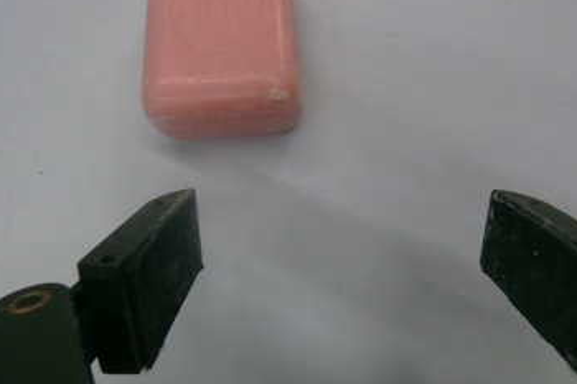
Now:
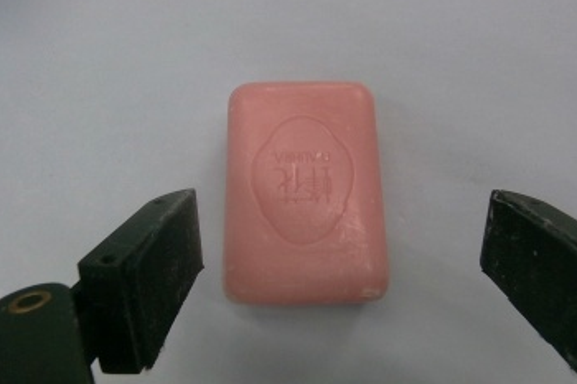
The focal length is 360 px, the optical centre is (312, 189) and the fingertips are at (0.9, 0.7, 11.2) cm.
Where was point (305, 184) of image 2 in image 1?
[216, 9]
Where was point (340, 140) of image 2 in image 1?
out of view
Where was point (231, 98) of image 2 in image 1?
out of view
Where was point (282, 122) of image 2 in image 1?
out of view
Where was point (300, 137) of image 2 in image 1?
out of view
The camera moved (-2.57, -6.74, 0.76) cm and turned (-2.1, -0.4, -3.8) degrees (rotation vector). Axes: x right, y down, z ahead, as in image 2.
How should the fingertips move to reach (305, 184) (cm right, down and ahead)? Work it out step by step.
Same point in image 1: (216, 9)
Lens distortion: small
With the camera's turn undone = (216, 9) rotated by (2.1, 0.4, 3.8) degrees = (230, -14)
Disparity in y = -14 − 184 = -198 px
Pixels from centre = -14 − 189 = -203 px
Depth = (focal length × move down − pixels from centre × move ahead) / disparity = (360 × (-6.74) − (-203) × 0.76) / (-198) = (-2426.4 − (-154.28)) / (-198) = -2272.12 / (-198) = 11.5 cm
Right of the camera = (x − centre x) × depth / focal length = (305 − 312) × 11.5 / 360 = -0.2 cm
Down from the camera = (y − centre y) × depth / focal length = (184 − 189) × 11.5 / 360 = -0.2 cm
From the fingertips = (right, down, depth) − fingertips = (-0.2, -0.2, 11.5) − (0.9, 0.7, 11.2) = (-1.1, -0.9, 0.3) cm
Between the fingers? maybe
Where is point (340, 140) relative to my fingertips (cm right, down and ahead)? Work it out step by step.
Same point in image 1: out of view, so can't triangulate
Depth ≈ 11.8 cm
Right of the camera = (x − centre x) × depth / focal length = (340 − 312) × 11.8 / 360 = 0.9 cm
Down from the camera = (y − centre y) × depth / focal length = (140 − 189) × 11.8 / 360 = -1.6 cm
From the fingertips = (right, down, depth) − fingertips = (0.9, -1.6, 11.8) − (0.9, 0.7, 11.2) = (0.0, -2.3, 0.6) cm
Between the fingers? no
